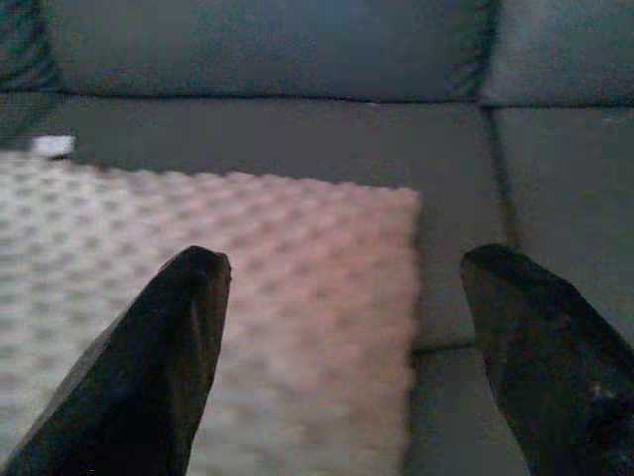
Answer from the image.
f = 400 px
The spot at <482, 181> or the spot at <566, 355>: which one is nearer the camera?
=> the spot at <566, 355>
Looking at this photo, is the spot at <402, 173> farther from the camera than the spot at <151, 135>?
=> no
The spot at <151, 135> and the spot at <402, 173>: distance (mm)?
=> 255 mm
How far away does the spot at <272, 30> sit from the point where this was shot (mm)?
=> 415 mm
